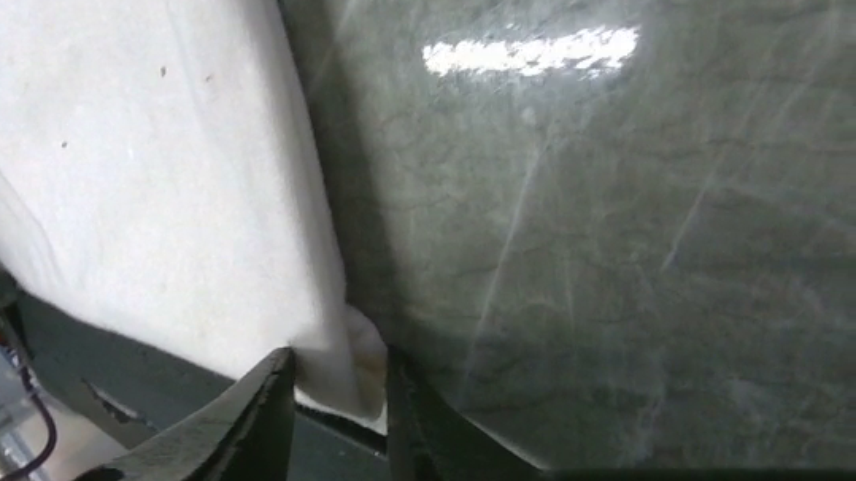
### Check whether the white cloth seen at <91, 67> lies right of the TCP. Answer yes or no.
no

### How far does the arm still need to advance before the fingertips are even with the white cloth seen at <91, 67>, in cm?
around 7cm

